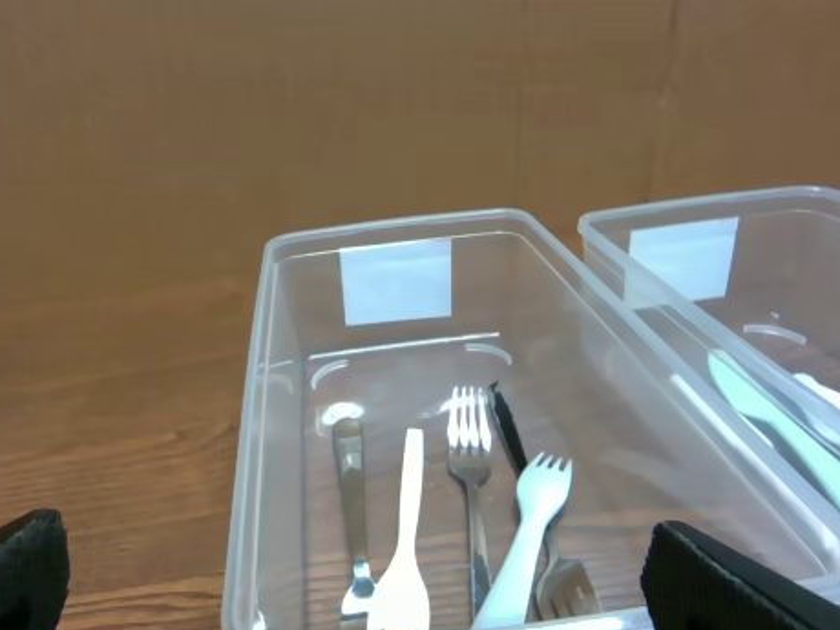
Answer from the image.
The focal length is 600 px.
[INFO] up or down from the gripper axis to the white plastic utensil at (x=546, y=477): Down.
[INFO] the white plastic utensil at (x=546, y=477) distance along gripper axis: 178 millimeters.
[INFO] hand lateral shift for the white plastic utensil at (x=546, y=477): 99 millimeters to the right.
